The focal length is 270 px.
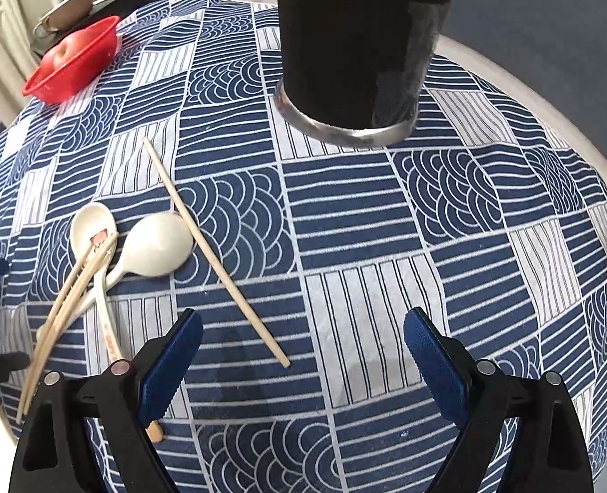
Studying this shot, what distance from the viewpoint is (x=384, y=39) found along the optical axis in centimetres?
10.5

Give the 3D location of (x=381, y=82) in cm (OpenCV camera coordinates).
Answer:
(4.5, -9.4, 13.3)

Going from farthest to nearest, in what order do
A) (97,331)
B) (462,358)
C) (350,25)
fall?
(97,331) → (350,25) → (462,358)

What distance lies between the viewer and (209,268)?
0.486 ft

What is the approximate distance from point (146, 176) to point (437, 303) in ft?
0.69

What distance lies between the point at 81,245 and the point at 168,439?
0.14 meters

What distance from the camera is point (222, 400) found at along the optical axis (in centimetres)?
12.2

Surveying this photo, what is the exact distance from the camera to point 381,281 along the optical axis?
5.70 inches

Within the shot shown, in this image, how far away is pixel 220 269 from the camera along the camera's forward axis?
146 mm

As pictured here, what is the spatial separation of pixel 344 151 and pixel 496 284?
5.31 inches

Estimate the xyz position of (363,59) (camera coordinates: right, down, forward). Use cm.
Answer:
(3.3, -10.0, 11.9)

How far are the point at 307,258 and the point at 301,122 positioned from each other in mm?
100

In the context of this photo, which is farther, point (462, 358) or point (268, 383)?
point (268, 383)

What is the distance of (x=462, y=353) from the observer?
0.252 ft

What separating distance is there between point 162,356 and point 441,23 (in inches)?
8.15

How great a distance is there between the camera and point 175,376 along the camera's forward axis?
8.2 centimetres

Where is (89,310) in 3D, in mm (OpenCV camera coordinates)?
(-141, 44, 137)

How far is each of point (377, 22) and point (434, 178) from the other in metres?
0.11

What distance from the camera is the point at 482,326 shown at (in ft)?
0.44

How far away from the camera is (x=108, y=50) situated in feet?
0.74

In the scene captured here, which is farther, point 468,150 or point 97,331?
point 468,150

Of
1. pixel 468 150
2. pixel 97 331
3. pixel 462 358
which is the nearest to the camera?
pixel 462 358

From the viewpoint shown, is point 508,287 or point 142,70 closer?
point 508,287
